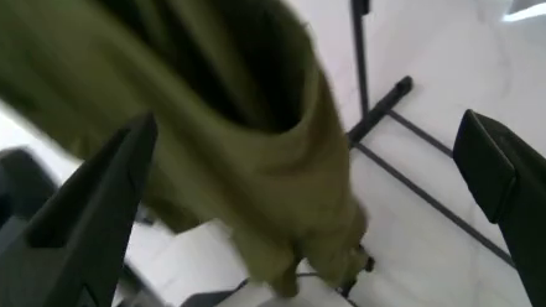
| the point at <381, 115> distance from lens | 1179 millimeters |
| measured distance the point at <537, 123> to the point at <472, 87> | 198 millimeters |
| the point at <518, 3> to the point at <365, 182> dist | 739 millimeters |
